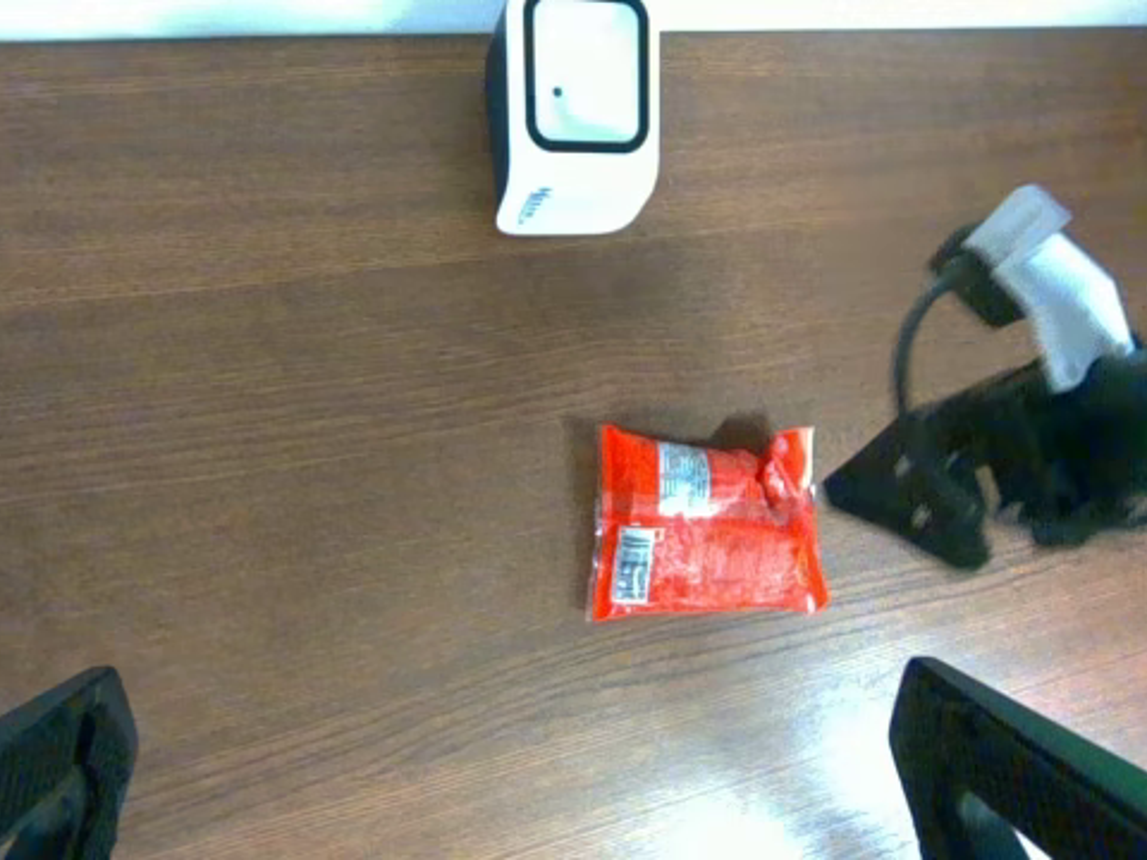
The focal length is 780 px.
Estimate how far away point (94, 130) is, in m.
0.427
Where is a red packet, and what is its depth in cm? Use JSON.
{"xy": [703, 512], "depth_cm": 44.8}
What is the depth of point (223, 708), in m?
0.401
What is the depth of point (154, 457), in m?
0.411
